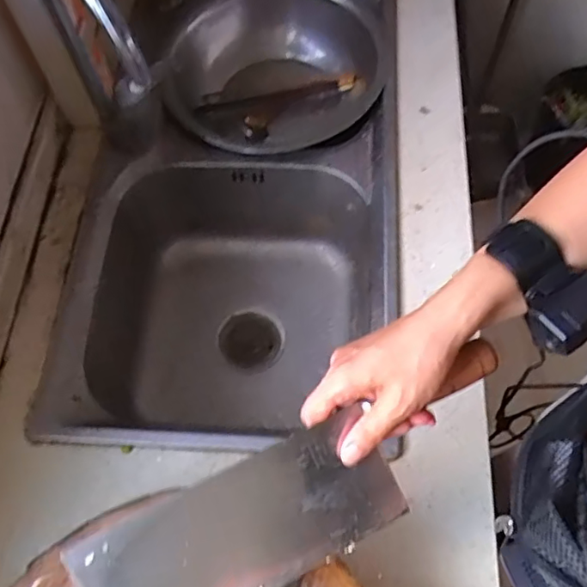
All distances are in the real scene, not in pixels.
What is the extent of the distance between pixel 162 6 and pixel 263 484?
2.762 feet

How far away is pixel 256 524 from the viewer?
38.0 centimetres

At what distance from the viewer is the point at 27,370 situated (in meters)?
0.631

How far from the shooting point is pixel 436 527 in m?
0.533

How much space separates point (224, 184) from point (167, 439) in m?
0.389

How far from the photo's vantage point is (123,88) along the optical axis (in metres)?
0.719

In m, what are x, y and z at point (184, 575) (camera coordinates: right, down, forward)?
(-0.076, 0.197, 0.371)

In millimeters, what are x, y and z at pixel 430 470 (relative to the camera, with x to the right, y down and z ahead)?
(139, 180, 552)

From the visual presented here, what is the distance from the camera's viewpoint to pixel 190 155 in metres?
0.793

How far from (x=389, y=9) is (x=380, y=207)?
0.372 m

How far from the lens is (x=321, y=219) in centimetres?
87.7

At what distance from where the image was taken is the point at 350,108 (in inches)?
36.43

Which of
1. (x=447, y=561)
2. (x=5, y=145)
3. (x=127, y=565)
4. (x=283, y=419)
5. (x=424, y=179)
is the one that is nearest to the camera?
(x=127, y=565)

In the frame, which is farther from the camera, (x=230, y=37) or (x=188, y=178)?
(x=230, y=37)

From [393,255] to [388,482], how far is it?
0.341 m

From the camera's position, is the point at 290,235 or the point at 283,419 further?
the point at 290,235

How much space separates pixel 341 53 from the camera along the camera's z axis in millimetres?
914

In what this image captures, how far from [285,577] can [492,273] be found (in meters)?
0.256

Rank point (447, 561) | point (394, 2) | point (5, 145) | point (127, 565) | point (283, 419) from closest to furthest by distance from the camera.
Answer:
point (127, 565) → point (447, 561) → point (5, 145) → point (283, 419) → point (394, 2)

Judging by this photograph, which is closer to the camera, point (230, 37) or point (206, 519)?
point (206, 519)

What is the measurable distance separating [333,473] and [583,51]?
4.878 feet

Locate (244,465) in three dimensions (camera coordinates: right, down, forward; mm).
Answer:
(-34, 121, 380)

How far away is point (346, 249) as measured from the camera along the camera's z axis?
2.917 feet
